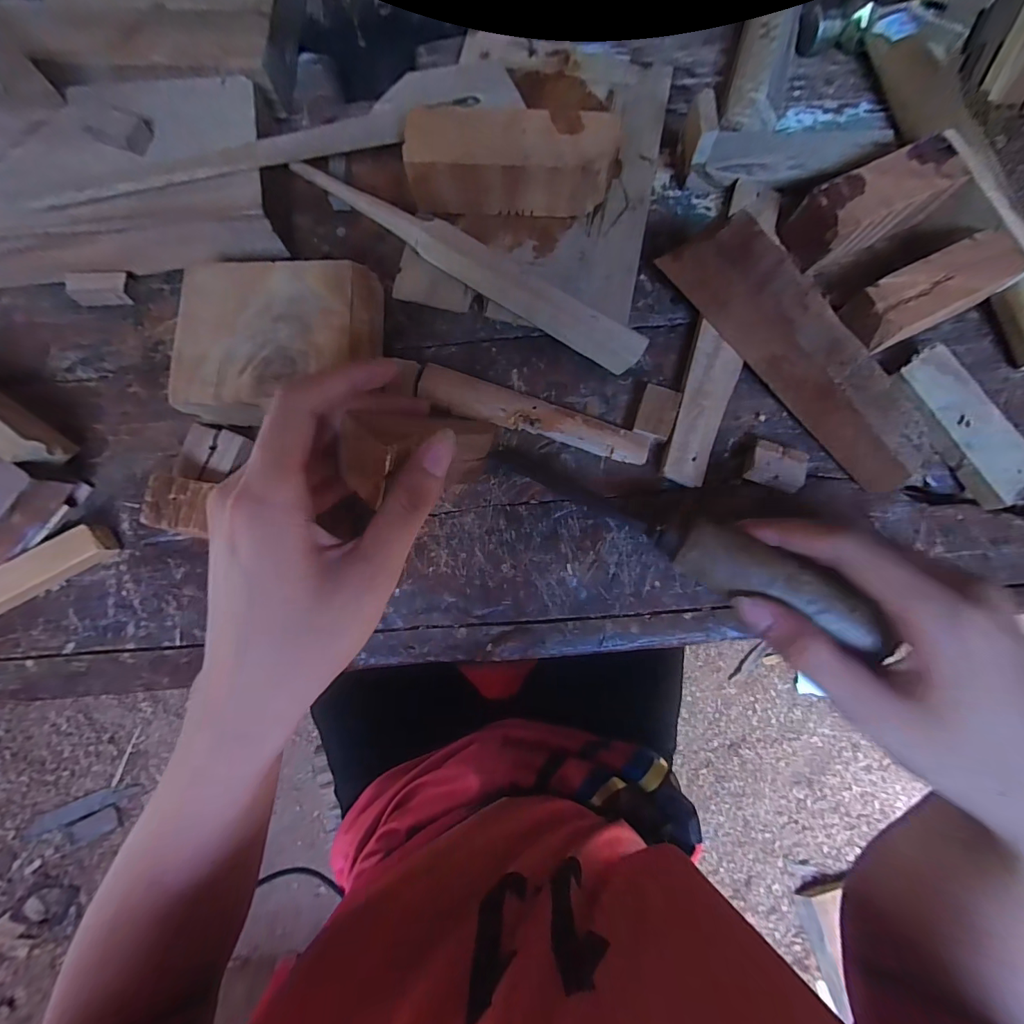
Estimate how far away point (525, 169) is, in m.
0.252
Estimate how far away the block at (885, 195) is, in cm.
28.2
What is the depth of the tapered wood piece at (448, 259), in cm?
27.0
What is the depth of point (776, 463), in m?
0.264
